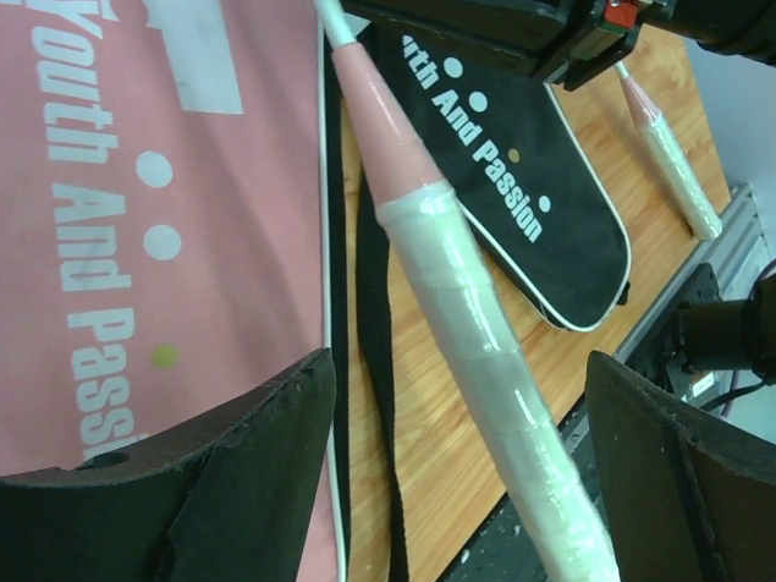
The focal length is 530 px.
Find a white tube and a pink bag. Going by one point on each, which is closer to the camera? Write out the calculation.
White tube: at (420, 219), depth ~ 14.6 cm
Pink bag: at (132, 294), depth ~ 17.1 cm
Depths: 14.6 < 17.1
Closer to the camera: white tube
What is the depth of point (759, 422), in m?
0.619
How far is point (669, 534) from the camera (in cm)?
8.9
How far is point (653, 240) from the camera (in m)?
0.492
